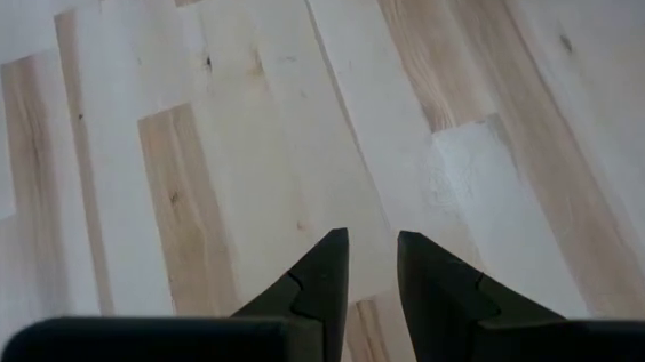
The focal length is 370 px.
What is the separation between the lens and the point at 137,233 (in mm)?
233

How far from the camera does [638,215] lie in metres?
0.202

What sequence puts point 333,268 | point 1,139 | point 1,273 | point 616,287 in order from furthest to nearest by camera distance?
point 1,139, point 1,273, point 616,287, point 333,268

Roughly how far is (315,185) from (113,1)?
203mm

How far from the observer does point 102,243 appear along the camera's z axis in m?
0.234

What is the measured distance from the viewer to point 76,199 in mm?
242

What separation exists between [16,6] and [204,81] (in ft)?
0.529

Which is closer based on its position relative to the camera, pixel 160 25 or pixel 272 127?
pixel 272 127

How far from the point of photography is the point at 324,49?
246 millimetres

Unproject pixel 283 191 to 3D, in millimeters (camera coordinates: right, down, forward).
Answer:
(-24, 6, 228)

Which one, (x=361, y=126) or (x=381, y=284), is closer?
(x=381, y=284)

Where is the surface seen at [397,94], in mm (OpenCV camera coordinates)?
(48, -55, 234)

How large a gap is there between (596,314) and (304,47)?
234 mm

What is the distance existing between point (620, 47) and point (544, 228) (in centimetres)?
12.9

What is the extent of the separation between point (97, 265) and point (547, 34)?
1.040ft

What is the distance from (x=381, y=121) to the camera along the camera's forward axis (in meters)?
0.231

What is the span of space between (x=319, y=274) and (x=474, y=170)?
0.562 feet

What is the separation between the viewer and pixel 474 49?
23.5 cm

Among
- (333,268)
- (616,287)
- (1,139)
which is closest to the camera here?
(333,268)

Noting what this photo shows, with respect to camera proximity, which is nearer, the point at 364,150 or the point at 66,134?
the point at 364,150

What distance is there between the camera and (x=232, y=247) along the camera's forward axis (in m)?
0.224

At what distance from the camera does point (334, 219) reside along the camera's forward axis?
0.725 ft

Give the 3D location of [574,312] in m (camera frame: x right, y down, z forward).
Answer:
(0.137, 0.072, 0.195)
